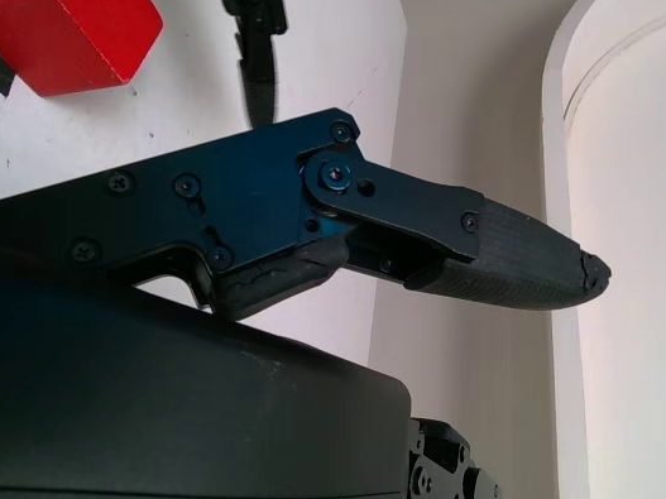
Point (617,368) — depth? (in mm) Approx. 646 mm
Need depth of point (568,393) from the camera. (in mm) Approx. 554 mm
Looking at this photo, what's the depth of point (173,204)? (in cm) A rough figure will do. Approx. 8 cm
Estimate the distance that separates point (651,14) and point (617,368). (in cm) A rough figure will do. Approx. 60 cm
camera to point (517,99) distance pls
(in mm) Approx. 850 mm
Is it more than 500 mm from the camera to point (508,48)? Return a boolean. True
